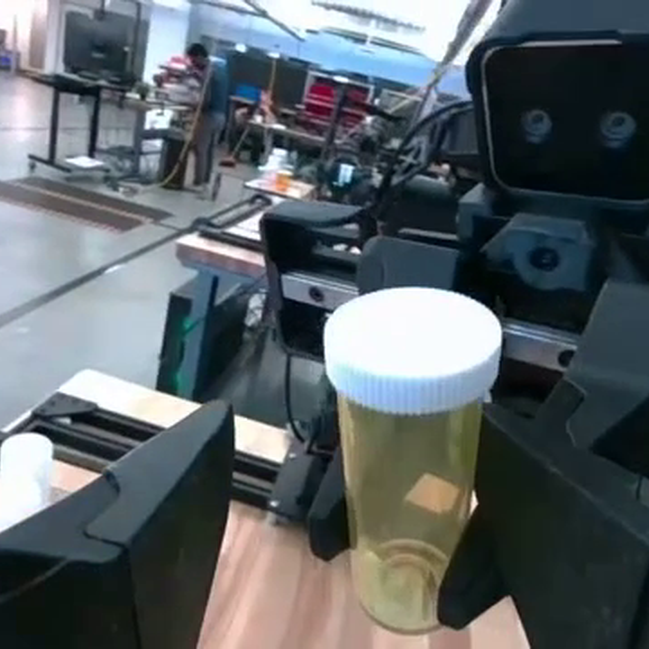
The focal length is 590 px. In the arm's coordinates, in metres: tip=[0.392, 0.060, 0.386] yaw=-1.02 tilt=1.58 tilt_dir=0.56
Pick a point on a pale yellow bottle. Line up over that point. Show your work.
Pale yellow bottle: pixel (410, 336)
Spot straight below the gripper: (362, 430)
Error right in the image ≈ 0.003 m
Error up in the image ≈ -0.001 m
Image right, in the arm's axes = (cos(yaw), sin(yaw)) = (cos(-1.02), sin(-1.02)) = (0.523, -0.852)
Image up, in the arm's axes = (-sin(yaw), cos(yaw)) = (0.852, 0.523)
Move = error right × image right + error up × image up = 0.003 × (0.523, -0.852) + (-0.001) × (0.852, 0.523) = (0.001, -0.003) m
Goal = tip + move = (0.392, 0.060) + (0.001, -0.003) = (0.393, 0.057) m
Length of the move = √(0.001² + (-0.003)²) = 0.003 m
Already lined up (within 0.02 m)? 0.003 < 0.02, so yes
